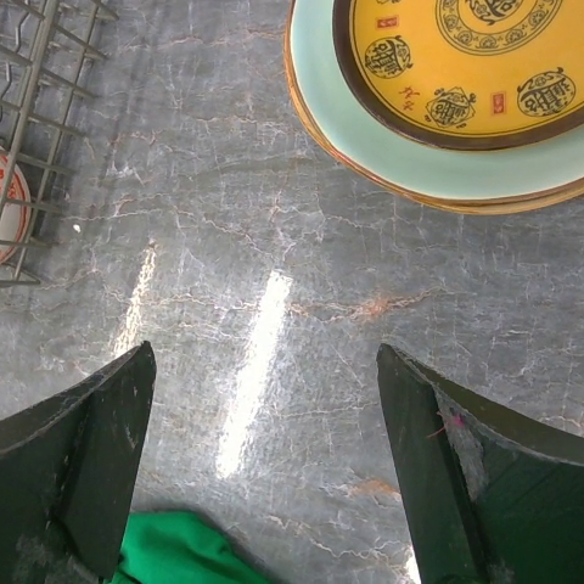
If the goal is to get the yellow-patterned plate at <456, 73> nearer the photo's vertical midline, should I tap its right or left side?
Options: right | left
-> right
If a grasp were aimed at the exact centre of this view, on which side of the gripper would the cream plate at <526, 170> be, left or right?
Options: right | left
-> right
